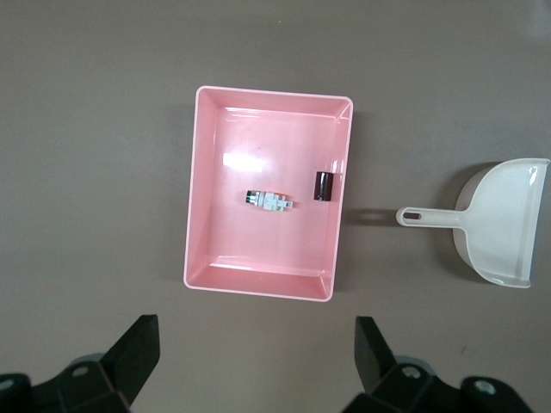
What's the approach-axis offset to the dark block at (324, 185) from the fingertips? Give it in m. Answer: approx. 0.435 m
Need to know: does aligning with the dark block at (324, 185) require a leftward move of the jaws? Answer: no
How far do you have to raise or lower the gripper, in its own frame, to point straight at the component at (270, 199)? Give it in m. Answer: 0.044 m up
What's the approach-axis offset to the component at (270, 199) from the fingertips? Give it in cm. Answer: approx. 43.4 cm
